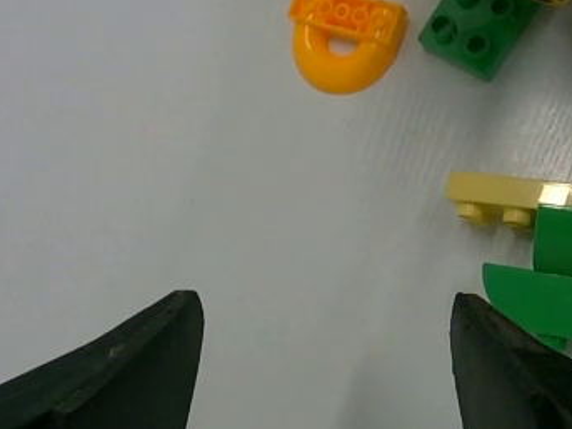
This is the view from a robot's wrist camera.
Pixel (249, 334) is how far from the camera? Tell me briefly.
The camera is 10.7 inches from pixel (249, 334).
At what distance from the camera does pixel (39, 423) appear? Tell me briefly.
Somewhere near 3.1 inches.
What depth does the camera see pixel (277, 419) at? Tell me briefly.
Around 10.3 inches.
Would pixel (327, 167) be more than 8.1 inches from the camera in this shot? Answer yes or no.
Yes
